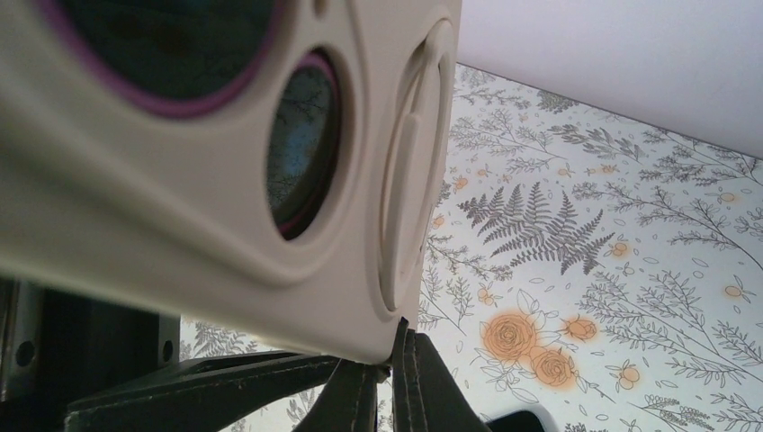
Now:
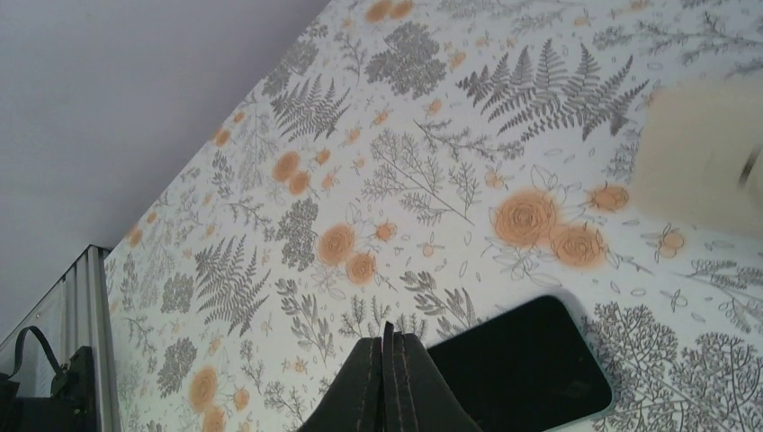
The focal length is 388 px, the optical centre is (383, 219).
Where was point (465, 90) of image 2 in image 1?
[465, 212]
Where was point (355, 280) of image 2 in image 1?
hidden
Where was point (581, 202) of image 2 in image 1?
[558, 328]
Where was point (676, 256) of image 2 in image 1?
[632, 388]
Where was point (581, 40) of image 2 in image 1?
[563, 188]
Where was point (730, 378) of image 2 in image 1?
out of view
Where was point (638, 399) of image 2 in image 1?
out of view
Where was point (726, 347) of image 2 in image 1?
out of view
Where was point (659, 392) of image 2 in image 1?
out of view
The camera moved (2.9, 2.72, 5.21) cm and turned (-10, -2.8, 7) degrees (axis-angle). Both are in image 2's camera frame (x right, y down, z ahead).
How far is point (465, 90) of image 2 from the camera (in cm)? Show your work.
In image 1: (465, 212)
Lens distortion: small
Without the rotation = (465, 212) rotated by (10, 2.8, -7) degrees = (481, 131)
Shift in y = 131 - 90 = 41 px
Pixels from centre = 131 - 219 = -88 px
Depth = (focal length * move down - pixels from centre * move ahead) / shift = (388 * 2.72 - (-88) * 5.21) / 41 = (1055.36 - (-458.48)) / 41 = 1513.84 / 41 = 36.9 cm
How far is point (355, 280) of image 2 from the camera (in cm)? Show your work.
In image 1: hidden, so can't triangulate
Estimated depth ≈ 33.8 cm
